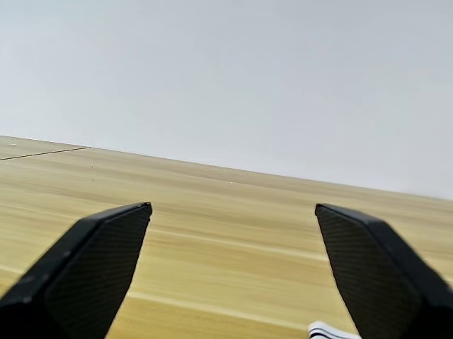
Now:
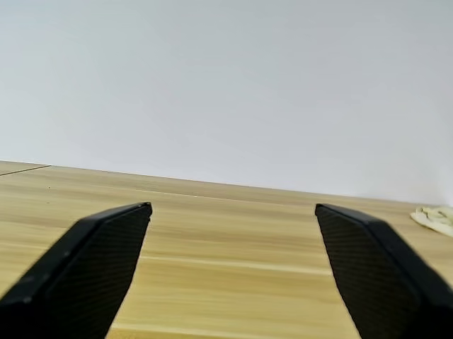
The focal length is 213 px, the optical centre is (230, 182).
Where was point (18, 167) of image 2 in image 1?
[61, 147]
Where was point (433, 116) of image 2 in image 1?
out of view
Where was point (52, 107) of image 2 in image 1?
[95, 89]
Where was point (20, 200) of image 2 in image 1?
[66, 176]
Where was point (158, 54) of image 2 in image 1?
[200, 36]
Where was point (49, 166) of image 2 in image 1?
[90, 147]
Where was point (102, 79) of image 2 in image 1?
[145, 62]
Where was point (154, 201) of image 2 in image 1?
[191, 185]
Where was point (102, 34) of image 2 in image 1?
[147, 16]
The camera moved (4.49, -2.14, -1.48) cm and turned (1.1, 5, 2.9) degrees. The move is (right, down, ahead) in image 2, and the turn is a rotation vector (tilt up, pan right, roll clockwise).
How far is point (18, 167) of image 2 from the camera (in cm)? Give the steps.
In image 1: (61, 147)
Lens distortion: small
With the camera's turn undone = (61, 147) rotated by (-1.1, -5, -2.9) degrees = (27, 158)
Shift in x = 27 - 18 = 9 px, too small to triangulate
Depth ~ 58.6 cm
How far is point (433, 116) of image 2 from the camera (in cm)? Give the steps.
In image 1: out of view, so can't triangulate
Depth ~ 60.3 cm
